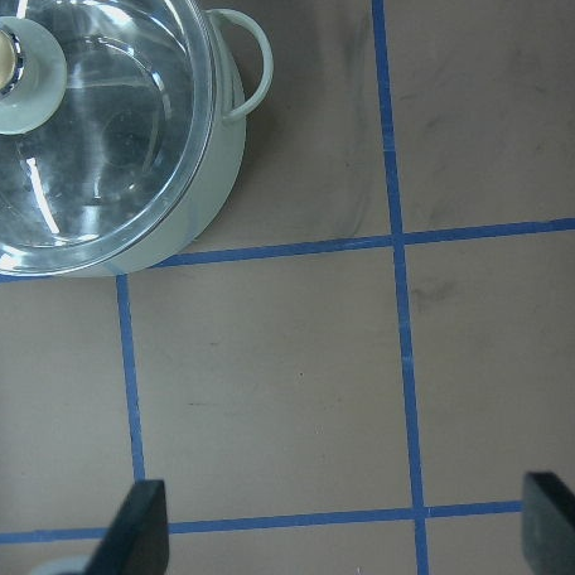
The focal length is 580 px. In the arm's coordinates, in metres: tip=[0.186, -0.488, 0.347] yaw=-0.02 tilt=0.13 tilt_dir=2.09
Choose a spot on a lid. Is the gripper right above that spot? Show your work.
Lid: at (54, 95)
Where the gripper would land: (338, 344)
Gap right in the picture ≈ -0.164 m
Gap up in the picture ≈ 0.168 m
Picture right, in the arm's axes = (cos(yaw), sin(yaw)) = (cos(-0.02), sin(-0.02)) = (1.000, -0.020)
Picture up, in the arm's axes = (-sin(yaw), cos(yaw)) = (0.020, 1.000)
Move = gap right * picture right + gap up * picture up = -0.164 * (1.000, -0.020) + 0.168 * (0.020, 1.000) = (-0.161, 0.171) m
Goal = tip + move = (0.186, -0.488) + (-0.161, 0.171) = (0.025, -0.317) m
Distance to move = sqrt((-0.161)^2 + 0.171^2) = 0.235 m
Lined up (within 0.02 m)? 0.235 >= 0.02, so no
